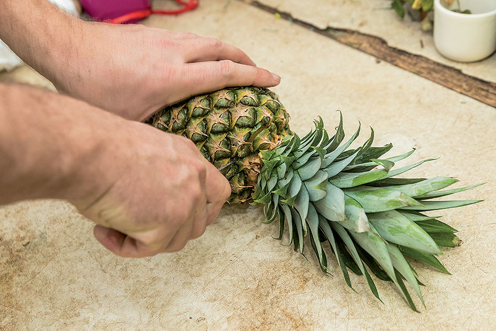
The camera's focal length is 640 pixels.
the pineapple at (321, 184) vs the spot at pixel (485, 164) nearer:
The pineapple at (321, 184).
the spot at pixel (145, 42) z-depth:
0.560 meters.
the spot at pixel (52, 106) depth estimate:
0.411 meters.
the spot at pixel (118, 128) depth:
0.430 meters.
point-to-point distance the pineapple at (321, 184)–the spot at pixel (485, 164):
0.203 meters.
